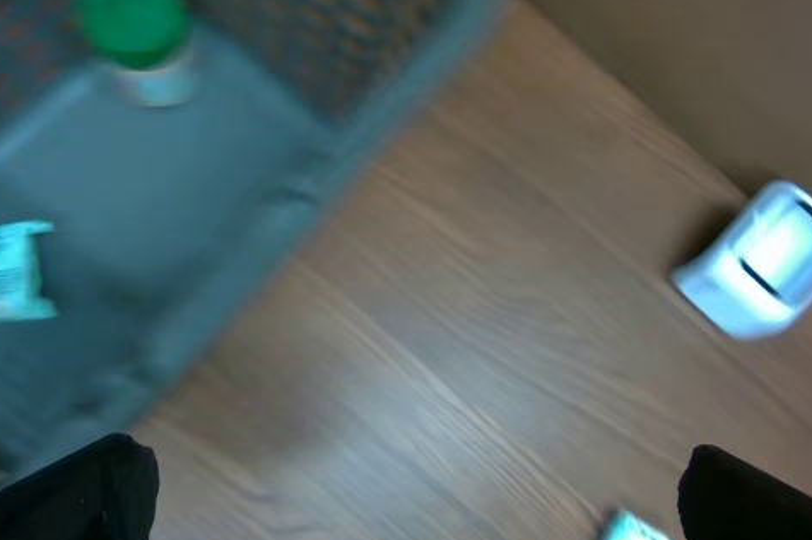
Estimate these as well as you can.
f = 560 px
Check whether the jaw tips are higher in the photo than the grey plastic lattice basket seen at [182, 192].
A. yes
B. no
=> B
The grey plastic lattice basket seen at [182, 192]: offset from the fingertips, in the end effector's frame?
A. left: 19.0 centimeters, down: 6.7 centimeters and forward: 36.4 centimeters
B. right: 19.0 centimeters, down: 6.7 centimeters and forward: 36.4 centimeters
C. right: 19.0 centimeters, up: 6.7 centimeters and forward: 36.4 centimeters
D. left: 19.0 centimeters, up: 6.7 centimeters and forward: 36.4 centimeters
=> A
